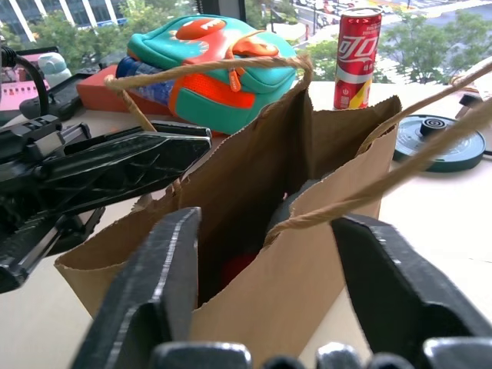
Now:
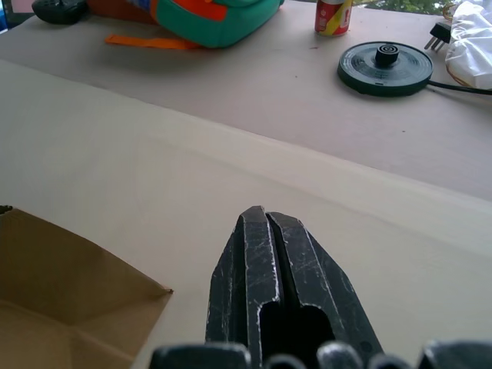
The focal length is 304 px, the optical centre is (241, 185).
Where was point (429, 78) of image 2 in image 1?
[485, 149]
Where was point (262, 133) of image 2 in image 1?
hidden
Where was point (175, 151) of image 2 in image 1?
hidden
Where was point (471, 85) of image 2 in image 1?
out of view
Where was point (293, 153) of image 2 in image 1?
hidden
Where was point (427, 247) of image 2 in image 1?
out of view
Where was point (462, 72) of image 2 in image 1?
out of view
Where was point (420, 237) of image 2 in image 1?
out of view
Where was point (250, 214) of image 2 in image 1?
on the gripper
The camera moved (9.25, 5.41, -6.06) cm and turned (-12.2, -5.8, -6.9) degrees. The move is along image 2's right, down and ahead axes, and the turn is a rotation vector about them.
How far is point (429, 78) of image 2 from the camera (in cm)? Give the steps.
Same point in image 1: (485, 149)
Lens distortion: small
Corrected for the turn = (485, 149) rotated by (12.2, 5.8, 6.9) degrees = (559, 110)
Disparity in x = 559 - 429 = 130 px
Pixels from centre = 559 - 241 = 318 px
Depth = (focal length * move right - pixels from centre * move ahead) / disparity = (304 * 9.25 - 318 * (-6.06)) / 130 = (2812 - (-1927.08)) / 130 = 4739.08 / 130 = 36.5 cm
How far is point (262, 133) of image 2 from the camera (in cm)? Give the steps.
Same point in image 1: hidden, so can't triangulate
Estimated depth: about 33.7 cm
